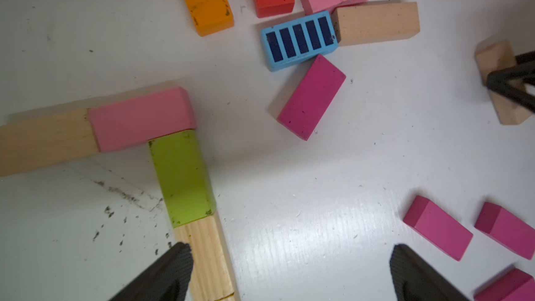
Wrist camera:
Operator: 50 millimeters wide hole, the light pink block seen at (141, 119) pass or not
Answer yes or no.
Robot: yes
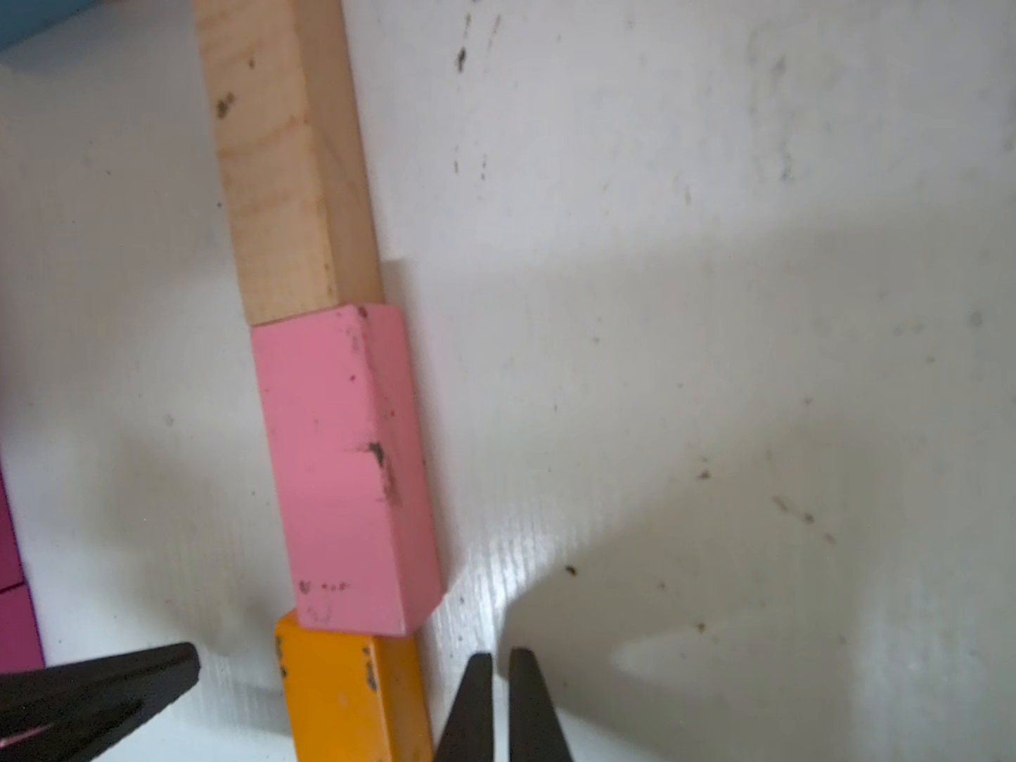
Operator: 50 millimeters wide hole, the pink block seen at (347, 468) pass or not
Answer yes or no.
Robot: yes
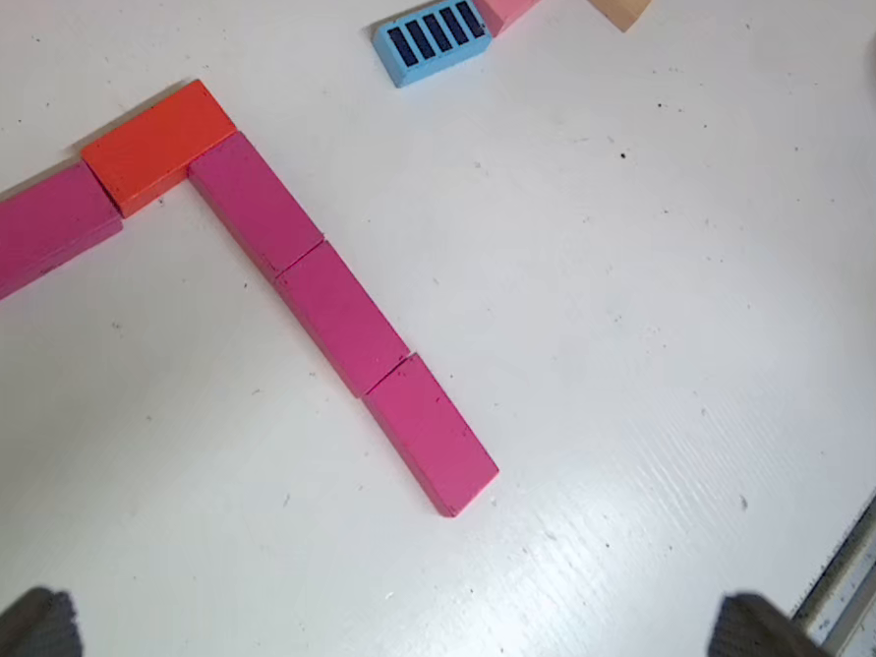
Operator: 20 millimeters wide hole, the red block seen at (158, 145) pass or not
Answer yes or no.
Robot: no
